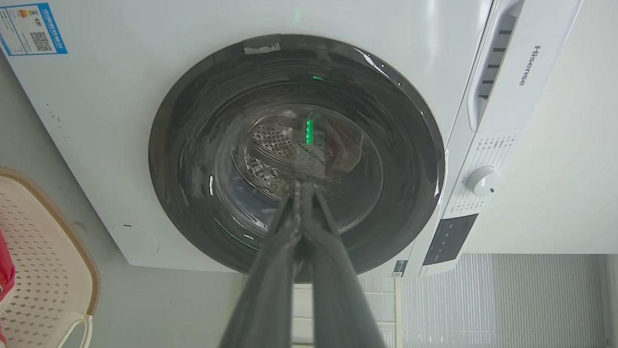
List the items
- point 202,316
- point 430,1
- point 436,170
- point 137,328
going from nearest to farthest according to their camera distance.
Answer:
point 430,1 < point 436,170 < point 137,328 < point 202,316

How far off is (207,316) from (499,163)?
4.022ft

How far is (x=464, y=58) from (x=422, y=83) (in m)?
0.062

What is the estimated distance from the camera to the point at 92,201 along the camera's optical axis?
582mm

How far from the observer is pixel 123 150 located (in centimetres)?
49.7

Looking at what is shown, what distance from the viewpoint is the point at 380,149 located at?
1.457 ft

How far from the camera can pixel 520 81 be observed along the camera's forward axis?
0.409 meters

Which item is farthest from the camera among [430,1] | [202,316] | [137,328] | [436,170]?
[202,316]

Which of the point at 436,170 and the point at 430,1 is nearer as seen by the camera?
the point at 430,1

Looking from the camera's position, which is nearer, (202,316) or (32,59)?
(32,59)

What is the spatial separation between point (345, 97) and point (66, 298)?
1.824ft

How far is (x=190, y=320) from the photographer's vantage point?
1.048 metres

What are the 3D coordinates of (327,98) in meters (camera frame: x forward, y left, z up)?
(0.398, -0.026, 0.109)

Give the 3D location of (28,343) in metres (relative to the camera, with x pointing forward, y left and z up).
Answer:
(0.388, 0.431, -0.261)

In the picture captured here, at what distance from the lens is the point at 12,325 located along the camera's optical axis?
395 mm

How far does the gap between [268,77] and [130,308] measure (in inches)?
29.94

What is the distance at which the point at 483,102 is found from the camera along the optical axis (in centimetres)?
42.4

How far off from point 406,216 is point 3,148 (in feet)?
2.301

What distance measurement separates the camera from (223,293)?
53.45 inches

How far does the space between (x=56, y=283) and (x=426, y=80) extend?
0.664 metres

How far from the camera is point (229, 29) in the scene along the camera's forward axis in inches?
14.44

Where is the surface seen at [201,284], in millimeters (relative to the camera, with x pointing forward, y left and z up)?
(1145, 452, -468)
